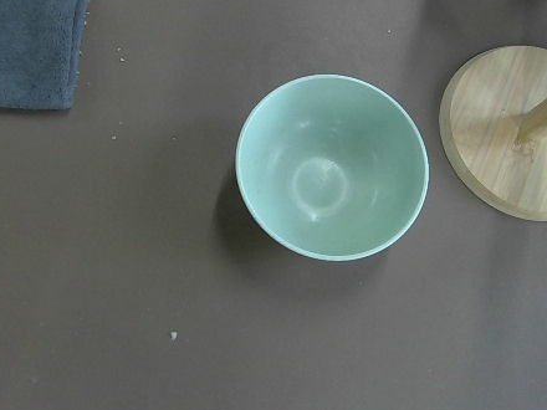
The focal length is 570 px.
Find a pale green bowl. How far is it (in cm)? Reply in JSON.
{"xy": [333, 164], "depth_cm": 44.2}
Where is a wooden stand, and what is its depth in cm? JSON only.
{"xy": [530, 123], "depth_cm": 44.7}
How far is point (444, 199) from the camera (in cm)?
45.3
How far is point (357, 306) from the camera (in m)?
0.423
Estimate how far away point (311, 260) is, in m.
0.431
